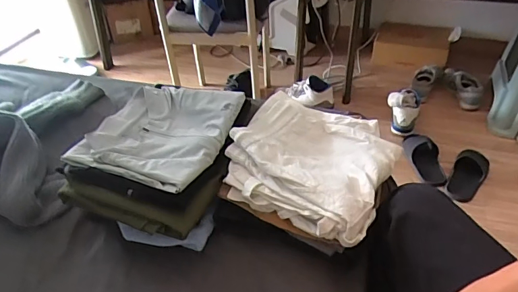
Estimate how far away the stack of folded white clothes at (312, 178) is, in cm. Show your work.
Edges: (229, 131), (376, 193)
True size parallel to the image plane ≈ 28.7 cm
Apparent size = √((376 - 229)² + (193 - 131)²) = 160 px
Focal length ≈ 420 px
Depth = focal length · true size / apparent size = 420 · 28.7 / 160 = 75.3 cm
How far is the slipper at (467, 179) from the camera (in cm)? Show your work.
Edges: (477, 151), (457, 201)
True size parallel to the image plane ≈ 18.0 cm
Apparent size = √((477 - 457)² + (201 - 151)²) = 54 px
Depth = focal length · true size / apparent size = 420 · 18.0 / 54 = 140.0 cm
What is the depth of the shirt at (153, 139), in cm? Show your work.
Edges: (61, 160), (245, 97)
True size parallel to the image plane ≈ 35.4 cm
Apparent size = √((245 - 61)² + (160 - 97)²) = 194 px
Depth = focal length · true size / apparent size = 420 · 35.4 / 194 = 76.6 cm
